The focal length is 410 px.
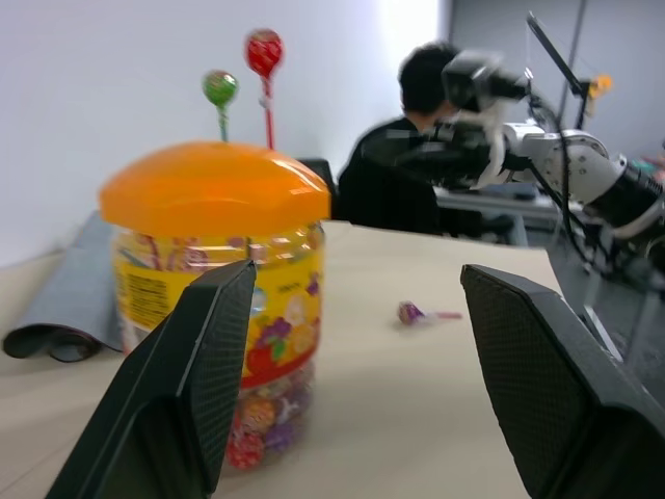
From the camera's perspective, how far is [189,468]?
2.51 inches

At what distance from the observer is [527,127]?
1.292ft

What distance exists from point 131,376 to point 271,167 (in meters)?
0.194

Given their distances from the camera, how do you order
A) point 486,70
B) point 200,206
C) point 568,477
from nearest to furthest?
point 568,477 → point 200,206 → point 486,70

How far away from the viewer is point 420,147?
0.372m

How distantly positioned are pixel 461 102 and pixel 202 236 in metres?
0.241

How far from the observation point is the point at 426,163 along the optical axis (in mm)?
368

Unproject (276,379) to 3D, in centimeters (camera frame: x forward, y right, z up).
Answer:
(27.2, -3.7, -8.6)

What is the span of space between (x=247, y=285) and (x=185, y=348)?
0.106 ft

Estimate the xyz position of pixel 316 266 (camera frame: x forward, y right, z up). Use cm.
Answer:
(26.5, -1.0, -1.0)

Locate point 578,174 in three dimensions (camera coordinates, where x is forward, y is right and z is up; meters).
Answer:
(0.373, 0.226, 0.071)

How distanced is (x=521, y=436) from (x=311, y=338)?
0.700ft

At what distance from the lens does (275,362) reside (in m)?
0.265

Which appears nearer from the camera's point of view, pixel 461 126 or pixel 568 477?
pixel 568 477

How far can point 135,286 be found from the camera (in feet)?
0.817

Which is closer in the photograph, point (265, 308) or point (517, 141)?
point (265, 308)

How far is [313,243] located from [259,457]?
0.162 metres

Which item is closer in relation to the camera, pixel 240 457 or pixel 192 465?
pixel 192 465

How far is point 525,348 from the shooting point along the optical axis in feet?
0.234

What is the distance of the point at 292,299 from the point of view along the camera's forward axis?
25.5 centimetres

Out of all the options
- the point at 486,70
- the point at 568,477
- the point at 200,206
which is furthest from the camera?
the point at 486,70

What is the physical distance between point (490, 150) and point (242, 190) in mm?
239

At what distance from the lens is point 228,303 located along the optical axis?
0.079m
